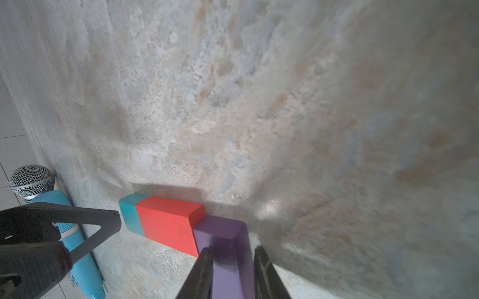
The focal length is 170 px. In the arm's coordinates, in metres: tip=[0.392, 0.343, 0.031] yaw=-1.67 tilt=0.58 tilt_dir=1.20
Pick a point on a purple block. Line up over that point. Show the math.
Purple block: at (222, 233)
Going straight down, the gripper lands at: (234, 252)
Error right in the image ~ -0.007 m
Error up in the image ~ 0.010 m
Image right, in the arm's axes = (cos(yaw), sin(yaw)) = (cos(-1.67), sin(-1.67)) = (-0.099, -0.995)
Image up, in the arm's axes = (-sin(yaw), cos(yaw)) = (0.995, -0.099)
Move = error right * image right + error up * image up = -0.007 * (-0.099, -0.995) + 0.010 * (0.995, -0.099) = (0.011, 0.006) m
New position = tip + move = (0.392, 0.343) + (0.011, 0.006) = (0.403, 0.349) m
Distance to move = sqrt(0.011**2 + 0.006**2) = 0.013 m
Lined up already (within 0.02 m)? 0.013 < 0.02, so yes
